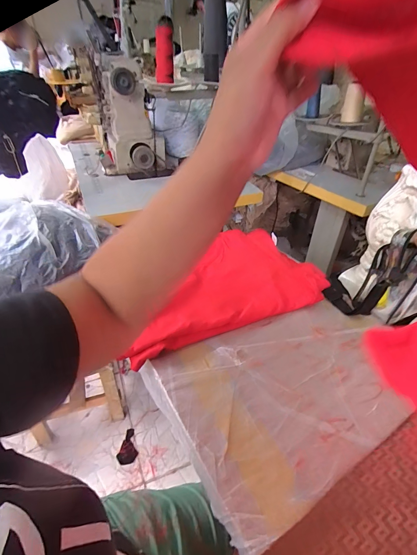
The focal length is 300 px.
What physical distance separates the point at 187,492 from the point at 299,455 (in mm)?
224

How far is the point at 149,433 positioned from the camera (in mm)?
1064

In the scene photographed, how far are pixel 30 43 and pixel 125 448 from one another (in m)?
2.588

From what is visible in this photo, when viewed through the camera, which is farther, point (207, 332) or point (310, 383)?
point (207, 332)

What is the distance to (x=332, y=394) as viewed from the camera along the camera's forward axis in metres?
0.517

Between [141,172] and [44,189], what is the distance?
12.49 inches

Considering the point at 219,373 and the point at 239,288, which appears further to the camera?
the point at 239,288

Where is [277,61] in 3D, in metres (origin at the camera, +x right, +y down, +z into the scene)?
(0.045, -0.139, 0.191)

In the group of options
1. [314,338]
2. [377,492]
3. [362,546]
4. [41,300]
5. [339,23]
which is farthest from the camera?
[314,338]

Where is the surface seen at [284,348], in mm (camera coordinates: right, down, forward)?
(152, 143, 593)

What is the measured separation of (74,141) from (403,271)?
4.387 feet

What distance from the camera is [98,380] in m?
1.202

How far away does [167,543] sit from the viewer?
0.431 meters

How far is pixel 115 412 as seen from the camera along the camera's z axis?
3.467 feet

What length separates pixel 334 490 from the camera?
398 mm

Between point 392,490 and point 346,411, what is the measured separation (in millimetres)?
114

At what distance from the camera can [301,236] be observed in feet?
6.664

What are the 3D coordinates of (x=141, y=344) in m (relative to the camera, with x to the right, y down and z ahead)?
(-0.123, 0.123, 0.541)

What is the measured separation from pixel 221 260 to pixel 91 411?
0.798 metres

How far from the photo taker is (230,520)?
36.7 cm

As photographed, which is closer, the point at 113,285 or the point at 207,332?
the point at 113,285

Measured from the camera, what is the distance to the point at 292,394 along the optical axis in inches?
20.14

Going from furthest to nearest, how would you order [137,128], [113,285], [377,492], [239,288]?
[137,128] → [239,288] → [377,492] → [113,285]
